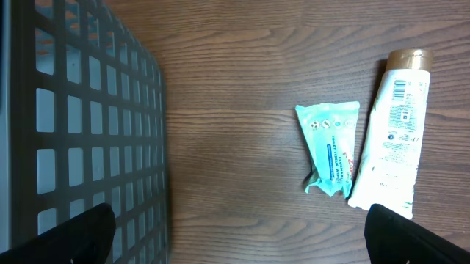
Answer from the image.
Query: The distance from the gripper fingertips to the tube at 384,187 is what? Tell me briefly.
Result: About 28.8 centimeters.
Query: Relative to where the hand is now, is the green packet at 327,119 left or right? Answer in a sentence.
Result: It's right for the green packet.
Query: How far does the hand need to go straight ahead to be even with the green packet? Tell me briefly.
Result: Roughly 22.0 centimeters.
